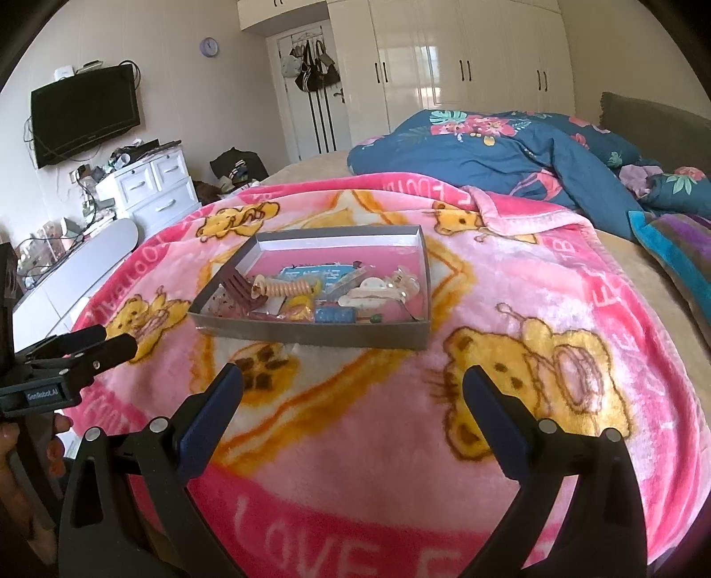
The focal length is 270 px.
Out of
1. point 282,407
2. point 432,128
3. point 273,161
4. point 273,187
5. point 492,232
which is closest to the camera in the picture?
point 282,407

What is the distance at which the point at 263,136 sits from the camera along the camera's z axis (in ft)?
8.499

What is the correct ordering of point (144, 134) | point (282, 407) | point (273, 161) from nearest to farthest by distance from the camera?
point (282, 407)
point (144, 134)
point (273, 161)

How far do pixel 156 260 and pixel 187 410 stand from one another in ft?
2.055

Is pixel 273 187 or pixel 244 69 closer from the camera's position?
pixel 273 187

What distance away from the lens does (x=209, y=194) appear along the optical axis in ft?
4.997

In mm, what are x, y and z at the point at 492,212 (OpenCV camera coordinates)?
(263, -151, 454)

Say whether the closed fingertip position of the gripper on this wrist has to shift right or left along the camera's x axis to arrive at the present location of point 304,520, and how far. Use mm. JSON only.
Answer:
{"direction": "left", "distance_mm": 37}

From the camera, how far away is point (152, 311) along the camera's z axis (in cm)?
39.1

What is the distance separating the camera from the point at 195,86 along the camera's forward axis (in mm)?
1506

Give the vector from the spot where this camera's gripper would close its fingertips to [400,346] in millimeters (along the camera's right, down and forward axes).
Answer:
(47, 19, 149)

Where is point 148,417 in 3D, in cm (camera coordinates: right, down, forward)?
(-22.1, 13.4, 20.9)

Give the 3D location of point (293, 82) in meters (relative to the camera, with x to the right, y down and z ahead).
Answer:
(-0.738, -2.564, 2.543)

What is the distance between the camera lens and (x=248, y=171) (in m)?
2.008

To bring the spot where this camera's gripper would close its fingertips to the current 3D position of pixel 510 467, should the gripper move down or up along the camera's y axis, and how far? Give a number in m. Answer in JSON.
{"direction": "down", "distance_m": 0.017}

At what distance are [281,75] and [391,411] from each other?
12.167ft

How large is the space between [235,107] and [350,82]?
3.802ft

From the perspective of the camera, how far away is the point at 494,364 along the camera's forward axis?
9.33 inches

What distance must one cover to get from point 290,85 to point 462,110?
2.058m

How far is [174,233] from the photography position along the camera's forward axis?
0.576 metres

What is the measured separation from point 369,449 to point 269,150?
326.5 centimetres

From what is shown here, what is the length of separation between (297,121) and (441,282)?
11.185ft

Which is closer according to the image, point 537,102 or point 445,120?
point 445,120

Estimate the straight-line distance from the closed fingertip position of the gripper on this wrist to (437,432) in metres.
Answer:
0.119

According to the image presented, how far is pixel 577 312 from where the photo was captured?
0.863 ft

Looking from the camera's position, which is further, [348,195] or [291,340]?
[348,195]

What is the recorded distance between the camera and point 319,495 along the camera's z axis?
0.526 ft
